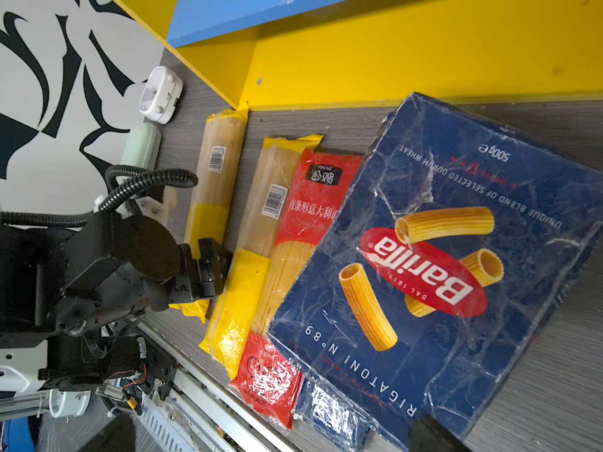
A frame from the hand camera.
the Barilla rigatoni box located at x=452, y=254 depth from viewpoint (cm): 19
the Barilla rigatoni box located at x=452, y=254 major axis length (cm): 20
